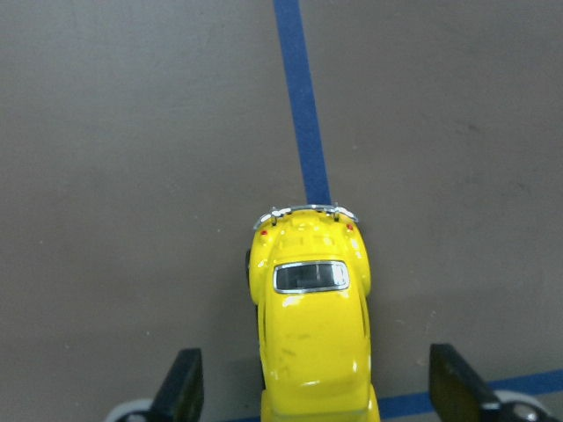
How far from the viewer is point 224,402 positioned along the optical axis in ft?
0.597

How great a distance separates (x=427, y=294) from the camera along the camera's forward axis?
17.5 cm

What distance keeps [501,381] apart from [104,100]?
20.9 centimetres

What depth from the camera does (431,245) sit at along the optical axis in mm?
172

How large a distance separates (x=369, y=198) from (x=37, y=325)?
15.7cm

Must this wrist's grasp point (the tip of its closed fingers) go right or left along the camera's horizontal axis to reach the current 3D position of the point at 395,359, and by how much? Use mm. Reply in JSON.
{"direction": "right", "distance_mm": 37}

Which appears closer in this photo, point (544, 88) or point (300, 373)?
point (300, 373)

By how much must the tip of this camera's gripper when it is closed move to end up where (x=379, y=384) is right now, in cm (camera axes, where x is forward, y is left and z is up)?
(1.9, -3.0, -1.8)

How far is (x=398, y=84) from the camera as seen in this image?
6.55 inches

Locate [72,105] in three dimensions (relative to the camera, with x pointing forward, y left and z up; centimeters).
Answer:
(17.1, 9.0, 4.3)

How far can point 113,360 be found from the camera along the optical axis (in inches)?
7.15

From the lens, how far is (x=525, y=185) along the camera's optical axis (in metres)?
0.169

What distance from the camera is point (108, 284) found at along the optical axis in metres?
0.178

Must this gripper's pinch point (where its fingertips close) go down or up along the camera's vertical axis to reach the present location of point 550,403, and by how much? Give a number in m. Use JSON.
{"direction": "down", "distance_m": 0.026}

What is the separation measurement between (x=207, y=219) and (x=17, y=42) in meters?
0.109

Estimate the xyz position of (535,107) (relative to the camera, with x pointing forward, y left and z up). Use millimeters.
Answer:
(165, -102, 41)

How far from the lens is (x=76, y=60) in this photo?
0.555 feet

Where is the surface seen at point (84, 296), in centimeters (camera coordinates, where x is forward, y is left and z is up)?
(17.9, 8.9, -3.9)

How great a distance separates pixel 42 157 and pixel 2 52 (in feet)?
0.154

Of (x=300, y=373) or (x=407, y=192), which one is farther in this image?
(x=407, y=192)

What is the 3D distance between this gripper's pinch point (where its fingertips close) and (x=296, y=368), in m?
0.026

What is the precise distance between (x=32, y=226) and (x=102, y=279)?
38 millimetres

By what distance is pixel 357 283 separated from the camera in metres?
0.145

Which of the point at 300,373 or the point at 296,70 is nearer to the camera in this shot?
the point at 300,373

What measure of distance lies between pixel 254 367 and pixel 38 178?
125 millimetres
